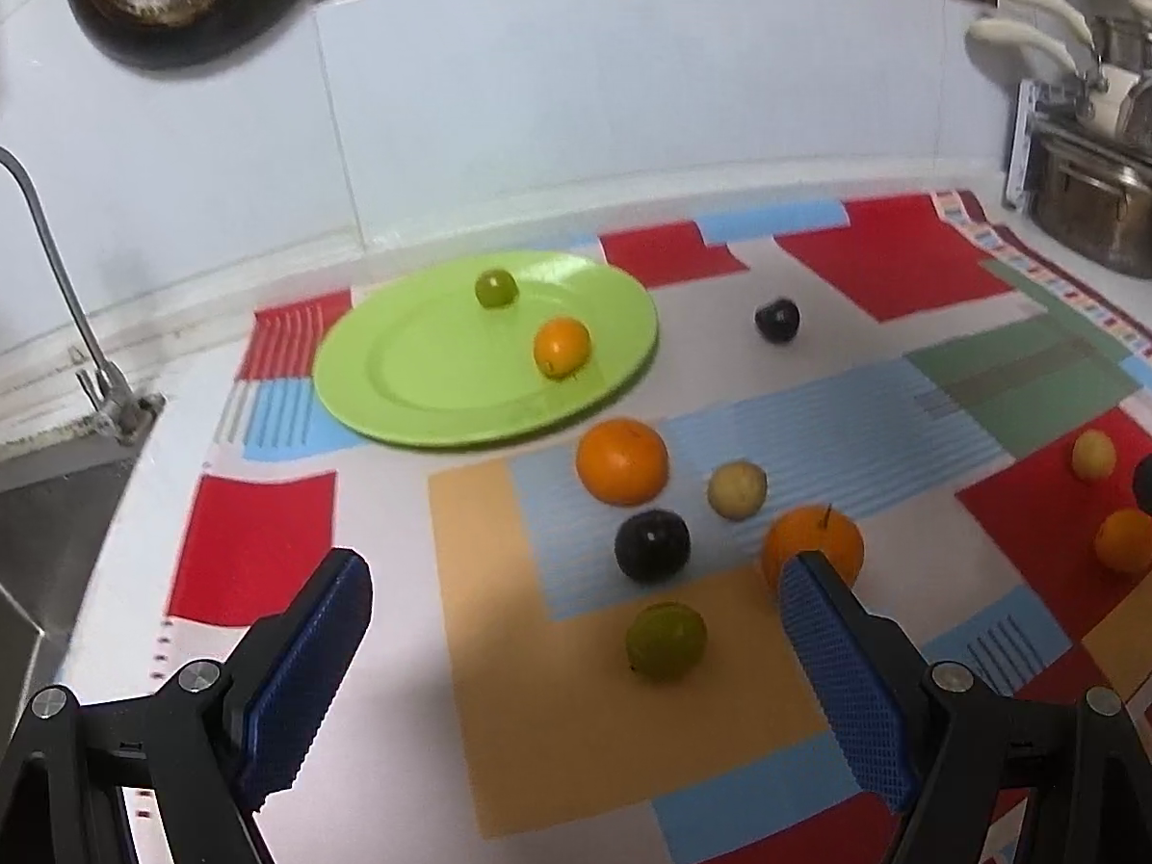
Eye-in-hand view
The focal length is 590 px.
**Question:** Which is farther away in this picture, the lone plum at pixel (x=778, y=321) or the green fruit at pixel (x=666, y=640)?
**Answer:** Comparing the green fruit at pixel (x=666, y=640) and the lone plum at pixel (x=778, y=321), the more distant object is the lone plum.

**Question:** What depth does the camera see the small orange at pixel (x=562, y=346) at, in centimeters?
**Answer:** The estimated depth of the small orange at pixel (x=562, y=346) from the camera is 33.0 cm.

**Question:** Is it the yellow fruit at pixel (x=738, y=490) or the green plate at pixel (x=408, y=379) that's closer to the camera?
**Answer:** For the yellow fruit at pixel (x=738, y=490) versus the green plate at pixel (x=408, y=379), closer to the camera is the yellow fruit.

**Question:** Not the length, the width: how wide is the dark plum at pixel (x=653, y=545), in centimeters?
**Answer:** In reality, the dark plum at pixel (x=653, y=545) is 3.0 cm wide.

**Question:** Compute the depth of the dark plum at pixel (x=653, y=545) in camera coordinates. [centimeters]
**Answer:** Measured from the camera, the dark plum at pixel (x=653, y=545) is 22.2 cm away.

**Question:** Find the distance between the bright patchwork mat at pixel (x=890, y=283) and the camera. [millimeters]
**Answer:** The bright patchwork mat at pixel (x=890, y=283) appears at a camera distance of 420 mm.

